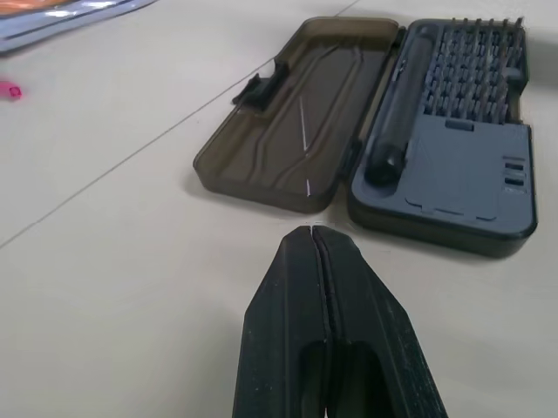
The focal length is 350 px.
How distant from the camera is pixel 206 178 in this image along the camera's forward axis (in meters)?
0.205

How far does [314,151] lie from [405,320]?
0.157m

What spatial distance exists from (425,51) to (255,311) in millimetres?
235

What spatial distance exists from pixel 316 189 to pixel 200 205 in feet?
0.236

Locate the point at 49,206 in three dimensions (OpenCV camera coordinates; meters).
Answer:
(-0.152, -0.002, 0.229)

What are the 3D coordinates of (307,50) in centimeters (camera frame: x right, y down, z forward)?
(2.4, -13.7, 29.5)

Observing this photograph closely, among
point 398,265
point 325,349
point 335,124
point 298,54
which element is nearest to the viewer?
point 325,349

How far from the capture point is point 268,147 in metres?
0.219

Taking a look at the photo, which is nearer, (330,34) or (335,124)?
(335,124)

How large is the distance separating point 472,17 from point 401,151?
22.5 cm

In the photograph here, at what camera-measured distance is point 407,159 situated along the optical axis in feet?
0.570

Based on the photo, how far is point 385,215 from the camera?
164mm

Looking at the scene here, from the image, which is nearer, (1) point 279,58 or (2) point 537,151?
(2) point 537,151

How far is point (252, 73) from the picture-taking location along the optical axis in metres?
0.303

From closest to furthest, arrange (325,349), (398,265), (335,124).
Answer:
(325,349), (398,265), (335,124)

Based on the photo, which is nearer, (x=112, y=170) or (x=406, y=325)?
(x=406, y=325)

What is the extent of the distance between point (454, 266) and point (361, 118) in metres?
0.108

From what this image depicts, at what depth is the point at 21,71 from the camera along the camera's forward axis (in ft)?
1.248

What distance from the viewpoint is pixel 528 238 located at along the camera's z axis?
14.8 centimetres

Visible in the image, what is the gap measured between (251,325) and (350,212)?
0.120m

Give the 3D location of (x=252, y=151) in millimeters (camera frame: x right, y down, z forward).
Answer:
(-17, -37, 218)

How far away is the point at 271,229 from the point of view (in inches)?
7.50

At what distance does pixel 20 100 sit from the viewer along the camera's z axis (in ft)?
1.097
